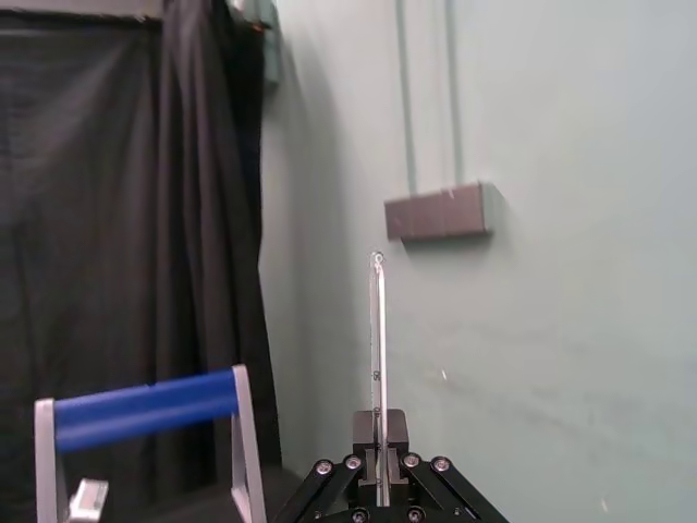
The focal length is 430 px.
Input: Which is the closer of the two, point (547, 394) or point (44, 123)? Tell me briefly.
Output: Point (547, 394), by the look of it.
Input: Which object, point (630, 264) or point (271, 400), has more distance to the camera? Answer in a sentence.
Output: It's point (271, 400).
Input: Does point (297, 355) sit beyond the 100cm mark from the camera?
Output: Yes.
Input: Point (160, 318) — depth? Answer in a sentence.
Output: It's 116.4cm away.
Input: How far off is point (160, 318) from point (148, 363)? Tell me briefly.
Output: roughly 15.4cm
